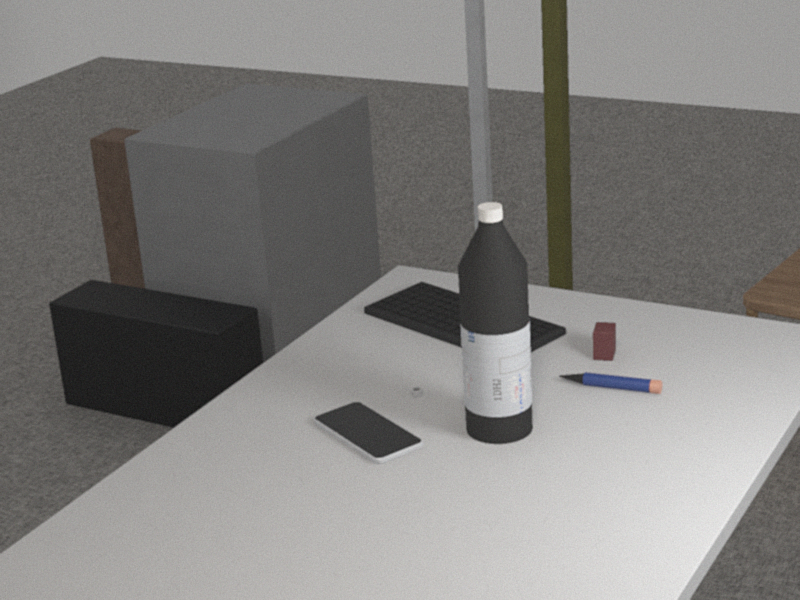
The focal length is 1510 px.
Along the camera's viewing axis, the bottle at pixel (495, 333) is 6.2 feet out.
Relative to the camera, the marker at pixel (616, 382) sits at a depth of 6.8 feet.
Along the camera's viewing axis, the phone at pixel (368, 432) is 6.5 feet out.
From the lens, the block at pixel (604, 341) is about 7.1 feet away.
The real-world distance between the phone at pixel (368, 432) and the block at pixel (604, 341) is approximately 1.3 feet.
The Euclidean distance from the surface at (115, 450) to the surface at (703, 140) measures 10.2 feet.
